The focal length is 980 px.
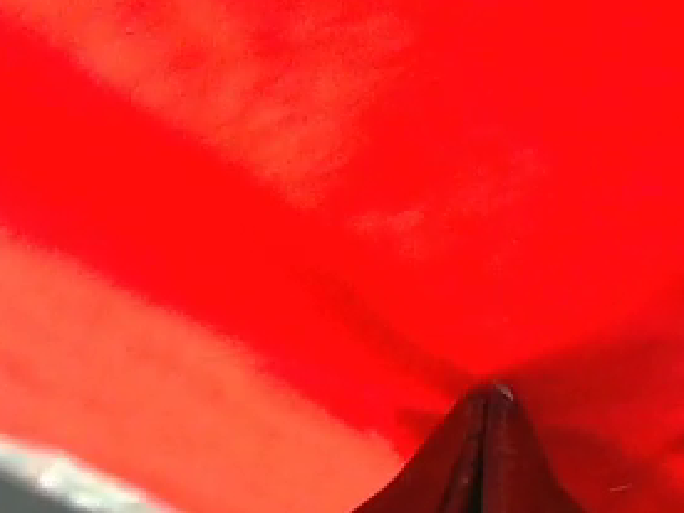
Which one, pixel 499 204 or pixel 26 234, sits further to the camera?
pixel 26 234

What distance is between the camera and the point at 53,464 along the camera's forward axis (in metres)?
0.308

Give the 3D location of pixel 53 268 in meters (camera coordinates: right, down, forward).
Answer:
(-0.048, 0.002, 0.178)

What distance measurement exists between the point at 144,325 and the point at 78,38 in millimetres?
68

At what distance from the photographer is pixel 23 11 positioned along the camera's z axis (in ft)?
0.407

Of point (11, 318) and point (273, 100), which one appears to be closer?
point (273, 100)

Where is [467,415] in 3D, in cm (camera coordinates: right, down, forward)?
(1.7, 2.2, 13.3)

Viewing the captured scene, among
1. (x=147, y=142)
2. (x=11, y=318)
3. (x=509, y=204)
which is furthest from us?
(x=11, y=318)

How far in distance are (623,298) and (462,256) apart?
2.1 centimetres

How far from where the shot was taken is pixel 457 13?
9.8cm

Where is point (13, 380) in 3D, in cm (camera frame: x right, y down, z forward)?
(-7.2, 2.8, 23.2)

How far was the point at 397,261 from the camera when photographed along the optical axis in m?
0.131

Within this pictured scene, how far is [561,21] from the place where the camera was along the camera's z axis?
0.094 meters

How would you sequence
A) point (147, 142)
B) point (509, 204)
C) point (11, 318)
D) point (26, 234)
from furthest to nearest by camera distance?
point (11, 318) → point (26, 234) → point (147, 142) → point (509, 204)

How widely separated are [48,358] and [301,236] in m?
0.097

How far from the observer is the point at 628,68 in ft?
0.311

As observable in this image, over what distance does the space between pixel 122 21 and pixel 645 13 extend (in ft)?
0.199

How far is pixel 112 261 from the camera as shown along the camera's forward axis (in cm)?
16.6

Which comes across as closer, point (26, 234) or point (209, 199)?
point (209, 199)

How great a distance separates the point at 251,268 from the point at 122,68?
0.120 ft

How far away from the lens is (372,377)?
0.521 feet

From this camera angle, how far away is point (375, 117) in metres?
0.114

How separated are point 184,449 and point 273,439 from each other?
0.038 meters
